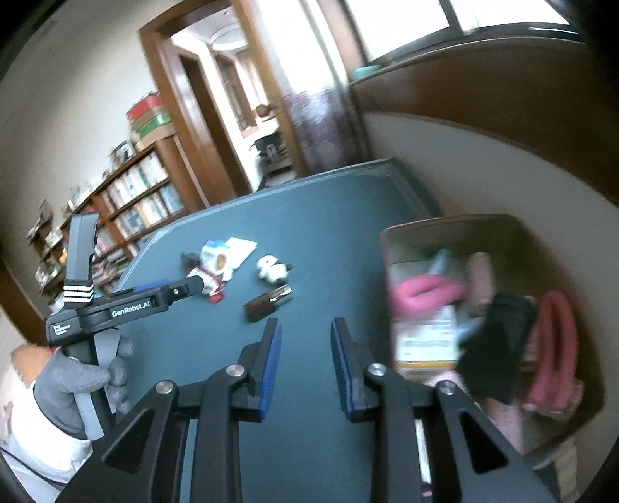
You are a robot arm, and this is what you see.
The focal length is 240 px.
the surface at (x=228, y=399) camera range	6.3 cm
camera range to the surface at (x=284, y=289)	28.7 cm
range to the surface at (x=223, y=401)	6.1 cm
